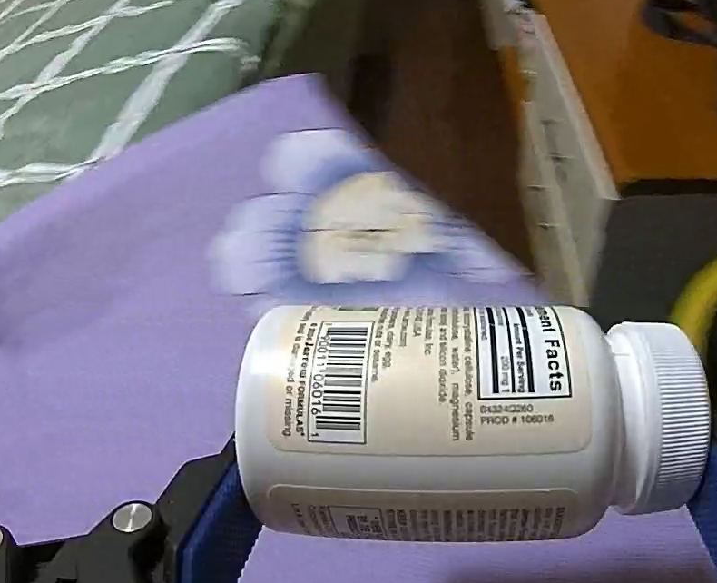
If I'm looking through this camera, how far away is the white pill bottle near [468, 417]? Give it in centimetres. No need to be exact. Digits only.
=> 8
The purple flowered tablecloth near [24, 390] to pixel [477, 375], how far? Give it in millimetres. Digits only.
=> 240
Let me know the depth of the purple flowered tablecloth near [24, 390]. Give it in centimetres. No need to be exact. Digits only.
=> 24
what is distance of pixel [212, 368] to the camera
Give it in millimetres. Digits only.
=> 232
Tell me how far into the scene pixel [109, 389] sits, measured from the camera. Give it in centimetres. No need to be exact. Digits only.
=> 23
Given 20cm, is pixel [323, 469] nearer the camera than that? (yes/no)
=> yes
